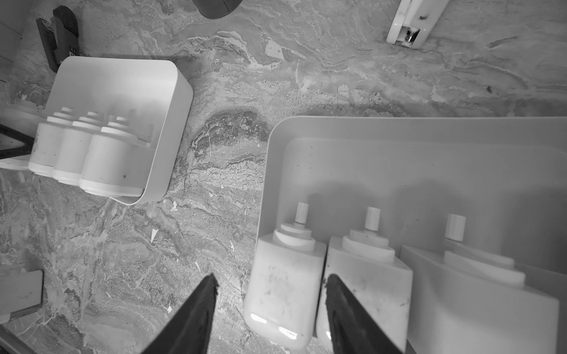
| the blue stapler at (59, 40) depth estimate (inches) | 15 |
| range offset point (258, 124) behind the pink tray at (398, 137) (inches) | 2 |
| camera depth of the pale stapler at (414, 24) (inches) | 8 |
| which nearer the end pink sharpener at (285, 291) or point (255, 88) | end pink sharpener at (285, 291) |
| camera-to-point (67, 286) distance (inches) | 12 |
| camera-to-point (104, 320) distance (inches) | 11 |
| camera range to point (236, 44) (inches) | 11 |
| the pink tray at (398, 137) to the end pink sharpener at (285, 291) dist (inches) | 7 |
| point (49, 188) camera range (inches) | 15 |
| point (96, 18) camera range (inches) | 16 |
